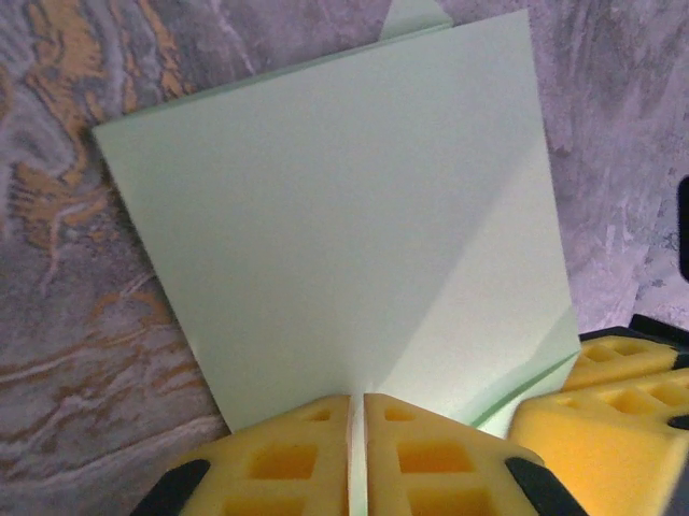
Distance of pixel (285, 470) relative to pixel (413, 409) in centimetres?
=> 2.6
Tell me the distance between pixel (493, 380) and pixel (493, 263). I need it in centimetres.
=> 3.3
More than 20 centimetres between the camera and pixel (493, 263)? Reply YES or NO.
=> NO.
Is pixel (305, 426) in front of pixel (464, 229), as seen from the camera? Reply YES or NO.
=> YES.
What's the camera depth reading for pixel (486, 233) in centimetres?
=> 10.4
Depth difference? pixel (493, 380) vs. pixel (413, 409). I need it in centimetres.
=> 3.5
